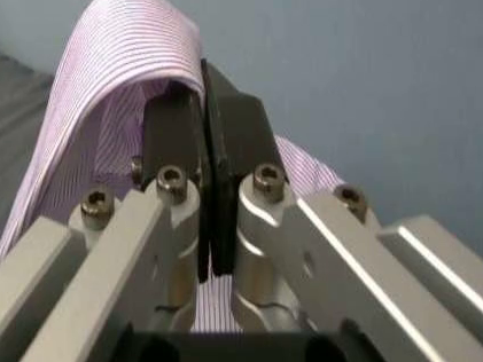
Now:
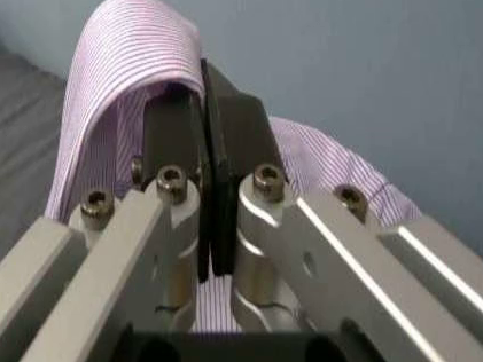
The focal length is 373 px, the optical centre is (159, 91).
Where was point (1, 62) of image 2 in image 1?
out of view
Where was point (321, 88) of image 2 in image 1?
[278, 84]
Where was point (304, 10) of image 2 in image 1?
[263, 3]
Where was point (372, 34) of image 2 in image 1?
[328, 31]
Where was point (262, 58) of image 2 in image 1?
[221, 51]
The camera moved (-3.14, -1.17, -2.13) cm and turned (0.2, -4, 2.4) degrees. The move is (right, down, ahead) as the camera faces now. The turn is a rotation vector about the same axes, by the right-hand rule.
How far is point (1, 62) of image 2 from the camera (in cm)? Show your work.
Same point in image 1: out of view, so can't triangulate
Estimated depth ≈ 128.0 cm
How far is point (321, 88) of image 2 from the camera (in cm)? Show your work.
Same point in image 1: (278, 84)
Lens distortion: small
Without the rotation = (278, 84) rotated by (-0.2, 4, -2.4) degrees = (307, 79)
Parallax in x = 307 - 321 = -14 px
Pixels from centre = 307 - 159 = 148 px
Depth = (focal length * move right - pixels from centre * move ahead) / parallax = (373 * (-3.14) - 148 * (-2.13)) / (-14) = (-1171.22 - (-315.24)) / (-14) = -855.98 / (-14) = 61.1 cm
